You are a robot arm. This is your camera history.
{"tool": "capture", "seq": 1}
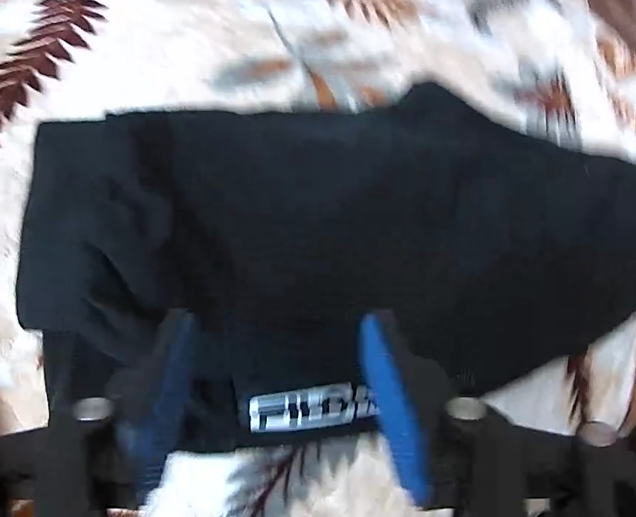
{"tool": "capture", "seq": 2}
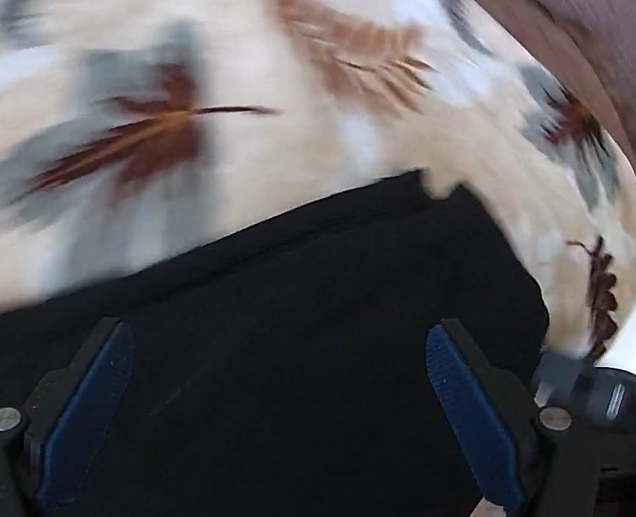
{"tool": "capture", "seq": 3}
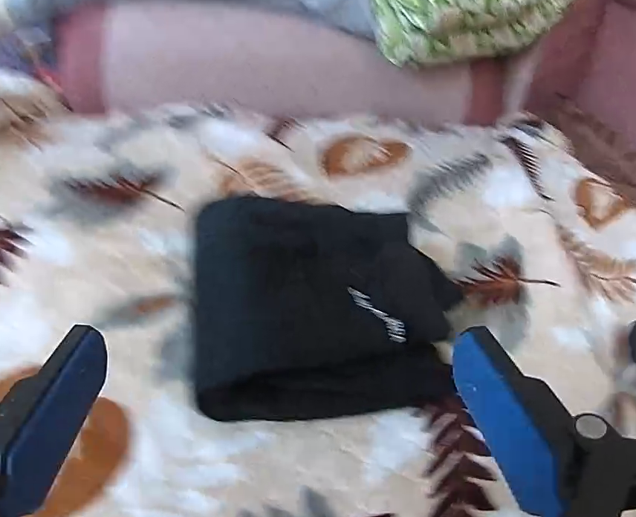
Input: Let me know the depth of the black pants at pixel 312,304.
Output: 29.2 cm
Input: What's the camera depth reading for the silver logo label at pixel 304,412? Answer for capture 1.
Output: 18.3 cm
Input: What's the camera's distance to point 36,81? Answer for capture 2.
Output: 19.0 cm
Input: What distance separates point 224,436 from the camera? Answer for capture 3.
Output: 25.7 cm
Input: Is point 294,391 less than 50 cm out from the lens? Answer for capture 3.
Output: yes
